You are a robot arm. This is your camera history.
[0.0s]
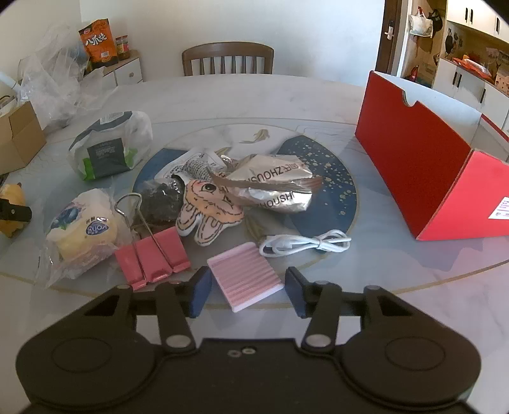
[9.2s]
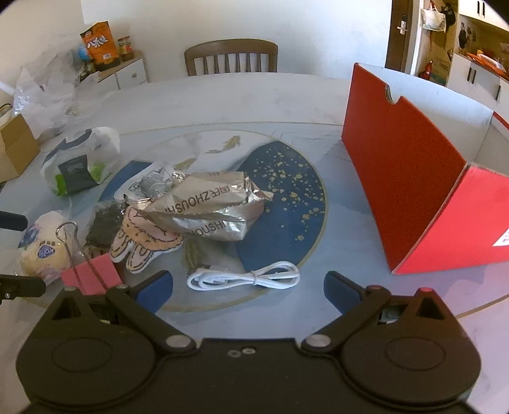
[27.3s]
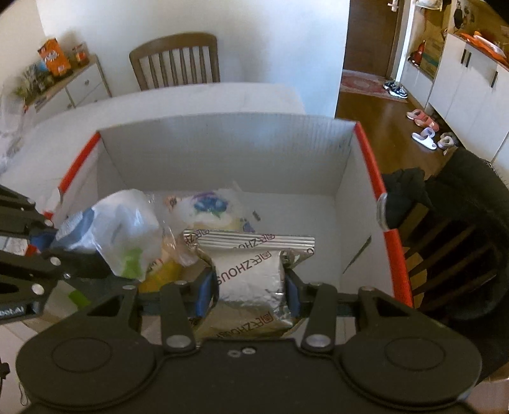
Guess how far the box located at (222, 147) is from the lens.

22.3 cm

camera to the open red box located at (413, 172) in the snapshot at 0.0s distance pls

18.0 cm

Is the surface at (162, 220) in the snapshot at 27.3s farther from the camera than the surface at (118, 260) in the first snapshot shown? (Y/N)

Y

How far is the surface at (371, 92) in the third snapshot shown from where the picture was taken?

183.5 cm

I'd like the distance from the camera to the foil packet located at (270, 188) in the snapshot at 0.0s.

15.9 cm

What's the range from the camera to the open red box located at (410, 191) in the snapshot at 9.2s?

12.8 cm

